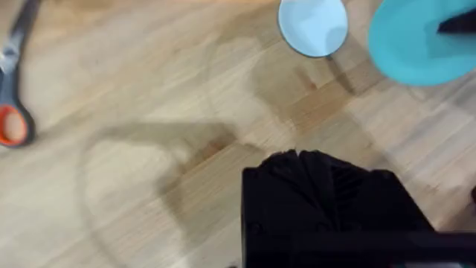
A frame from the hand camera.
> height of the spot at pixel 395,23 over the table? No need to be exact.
13 centimetres
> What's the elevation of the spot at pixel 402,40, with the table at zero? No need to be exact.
12 centimetres
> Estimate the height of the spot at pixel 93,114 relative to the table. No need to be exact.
0 centimetres
